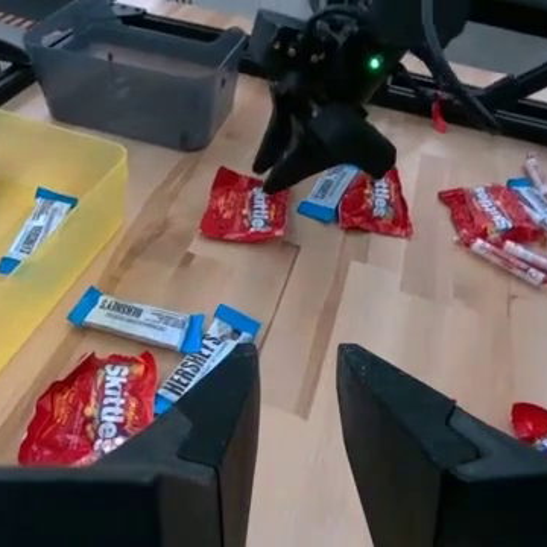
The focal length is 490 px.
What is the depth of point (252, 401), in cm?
8.3
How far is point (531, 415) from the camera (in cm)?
31.8
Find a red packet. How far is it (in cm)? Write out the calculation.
Location: (88, 409)
Edges: (34, 410), (155, 407)
Span in pixels = √((155 - 34)² + (410 - 407)²) = 121 px
Actual span ≈ 7.1 cm
Distance from the camera = focal length × actual span / span in pixels = 490 × 7.1 / 121 = 28.8 cm
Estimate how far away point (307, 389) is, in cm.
32.9
